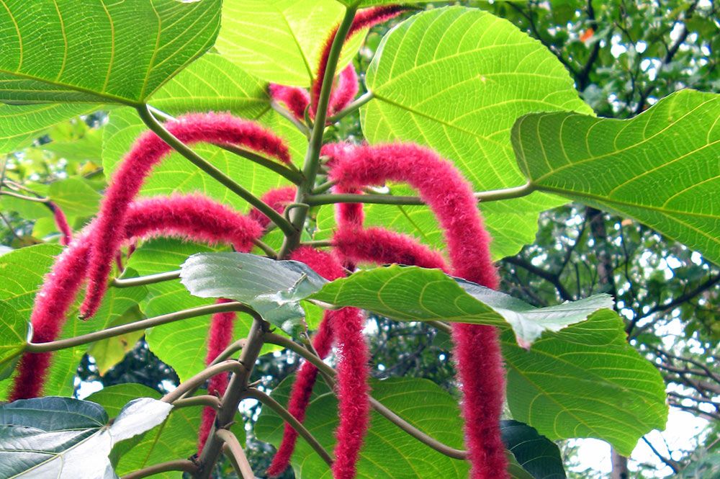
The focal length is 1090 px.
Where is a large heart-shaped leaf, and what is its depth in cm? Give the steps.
Position in the image: (451, 302)
Opposite edges: (312, 295), (610, 306)
Size in pixels = sqrt((610 - 312)^2 + (306 - 295)^2) = 298 px
Physical size ≈ 19.2 cm
Depth = focal length * physical size / size in pixels = 1090 * 19.2 / 298 = 70.2 cm
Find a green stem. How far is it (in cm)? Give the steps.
Position in the image: (317, 135)
Opposite edges: (283, 258), (348, 7)
Size in pixels = sqrt((348 - 283)^2 + (258 - 7)^2) = 259 px
Physical size ≈ 21.1 cm
Depth = focal length * physical size / size in pixels = 1090 * 21.1 / 259 = 88.8 cm
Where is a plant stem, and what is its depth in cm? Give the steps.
Position in the image: (415, 200)
Opposite edges: (305, 200), (534, 189)
Size in pixels = sqrt((534 - 305)^2 + (200 - 189)^2) = 229 px
Physical size ≈ 18.6 cm
Depth = focal length * physical size / size in pixels = 1090 * 18.6 / 229 = 88.5 cm
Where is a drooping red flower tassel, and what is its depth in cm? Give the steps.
Position in the image: (137, 227)
Opposite edges: (10, 395), (213, 201)
Size in pixels = sqrt((213 - 10)^2 + (395 - 201)^2) = 281 px
Physical size ≈ 21.8 cm
Depth = focal length * physical size / size in pixels = 1090 * 21.8 / 281 = 84.6 cm
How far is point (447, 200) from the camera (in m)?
0.776
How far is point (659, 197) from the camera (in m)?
0.866
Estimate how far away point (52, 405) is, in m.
0.819
